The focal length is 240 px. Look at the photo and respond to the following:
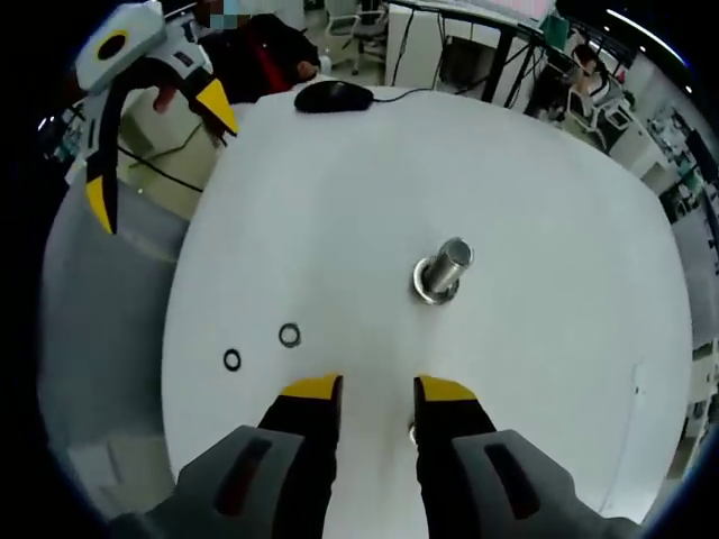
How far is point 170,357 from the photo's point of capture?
16.1 centimetres

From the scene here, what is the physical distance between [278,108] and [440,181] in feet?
0.89

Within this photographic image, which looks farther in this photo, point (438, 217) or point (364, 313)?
point (438, 217)

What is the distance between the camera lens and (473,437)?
53 millimetres

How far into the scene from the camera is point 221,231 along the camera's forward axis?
205 mm

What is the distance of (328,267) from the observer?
19.1 cm

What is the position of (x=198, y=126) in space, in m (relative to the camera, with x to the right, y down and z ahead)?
(-1.598, -1.400, 1.483)

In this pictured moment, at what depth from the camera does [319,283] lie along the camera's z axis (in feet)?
0.61

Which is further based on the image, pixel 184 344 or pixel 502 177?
pixel 502 177

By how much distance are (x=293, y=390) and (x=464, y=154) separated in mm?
282

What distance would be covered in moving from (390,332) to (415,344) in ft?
0.07

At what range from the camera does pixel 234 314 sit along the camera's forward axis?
17.7 cm

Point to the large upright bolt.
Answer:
[442, 270]

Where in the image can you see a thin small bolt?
[411, 429]

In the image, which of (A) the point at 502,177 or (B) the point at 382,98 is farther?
(B) the point at 382,98

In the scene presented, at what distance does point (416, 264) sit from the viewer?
191mm

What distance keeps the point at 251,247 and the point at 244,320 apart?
0.219 feet

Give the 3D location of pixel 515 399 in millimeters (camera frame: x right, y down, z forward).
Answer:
(122, 104, 151)

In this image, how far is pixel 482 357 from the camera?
6.48 inches
